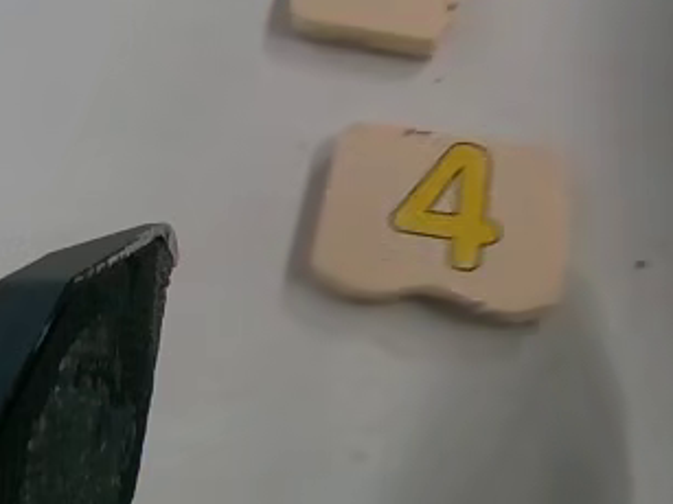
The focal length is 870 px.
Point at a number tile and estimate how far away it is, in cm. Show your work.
Location: (437, 215)
Edges: (322, 205), (569, 240)
Apparent size = sqrt((569 - 322)**2 + (240 - 205)**2) = 249 px
Physical size ~ 3.6 cm
Distance = focal length * physical size / apparent size = 870 * 3.6 / 249 = 12.6 cm
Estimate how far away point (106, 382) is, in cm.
7.9
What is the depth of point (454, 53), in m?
0.14
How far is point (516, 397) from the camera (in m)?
0.12
